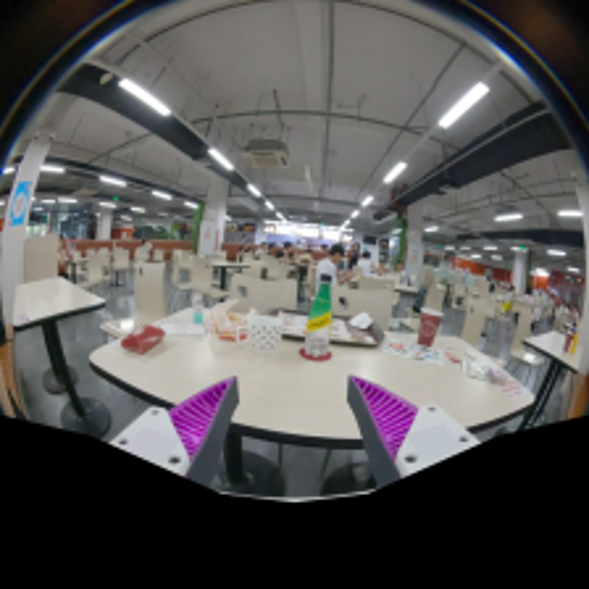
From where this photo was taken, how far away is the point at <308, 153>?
484.8 cm
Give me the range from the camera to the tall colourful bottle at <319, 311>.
57.2 cm
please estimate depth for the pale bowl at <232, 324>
65.8 cm
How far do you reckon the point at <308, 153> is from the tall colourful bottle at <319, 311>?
549.0 cm
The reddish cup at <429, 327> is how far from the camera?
69.8 cm
